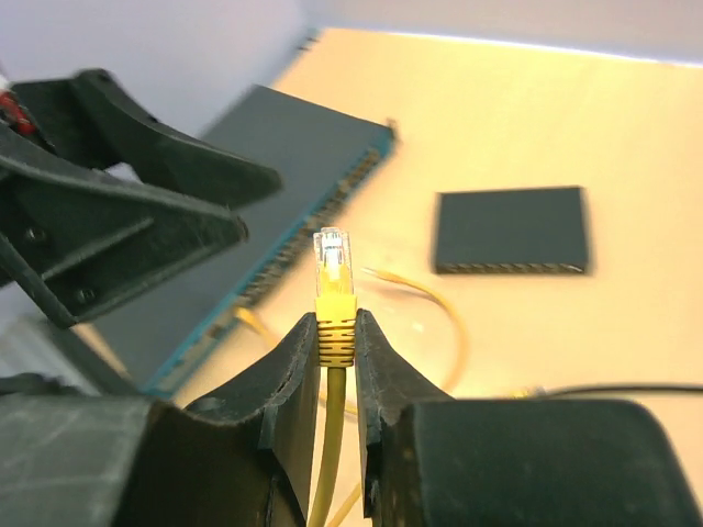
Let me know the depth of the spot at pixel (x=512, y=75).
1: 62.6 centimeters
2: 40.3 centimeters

1

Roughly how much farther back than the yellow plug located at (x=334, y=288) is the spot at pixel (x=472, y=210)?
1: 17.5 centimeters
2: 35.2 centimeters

2

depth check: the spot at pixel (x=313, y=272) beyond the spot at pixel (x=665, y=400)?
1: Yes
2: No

1

